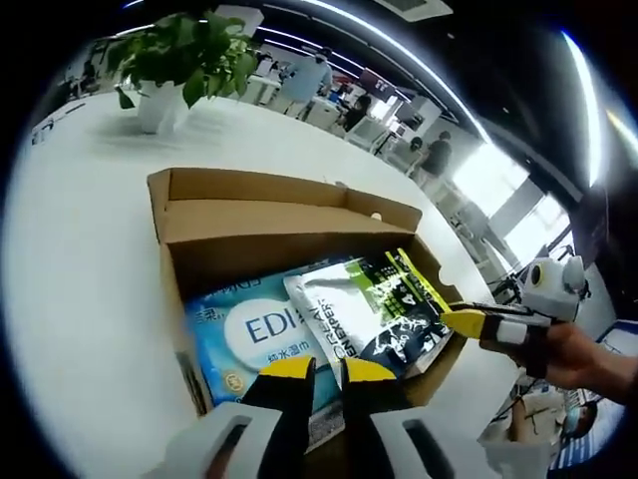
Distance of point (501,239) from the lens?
3150 mm.
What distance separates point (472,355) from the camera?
325 mm.
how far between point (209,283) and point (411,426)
150 mm.
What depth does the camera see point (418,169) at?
2963 mm.
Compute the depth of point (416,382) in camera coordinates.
157 mm.
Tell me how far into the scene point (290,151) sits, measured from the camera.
490 mm.
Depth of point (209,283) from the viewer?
138 mm.
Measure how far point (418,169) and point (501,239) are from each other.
2298 mm.
